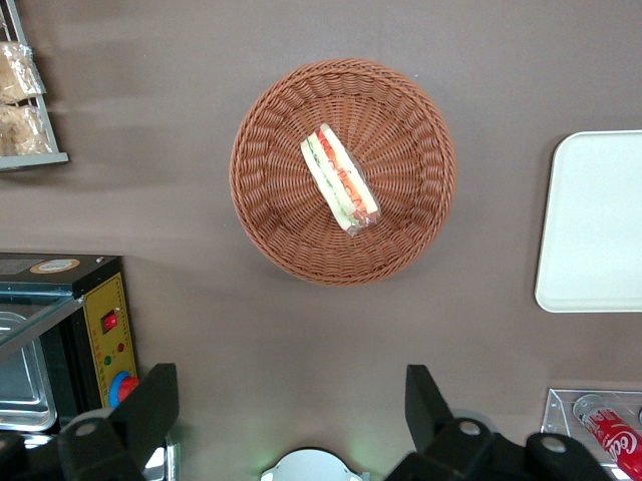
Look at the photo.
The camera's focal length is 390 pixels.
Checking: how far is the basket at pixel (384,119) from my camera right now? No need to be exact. It's roughly 20 inches from the lens.
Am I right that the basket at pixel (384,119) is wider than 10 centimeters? Yes.
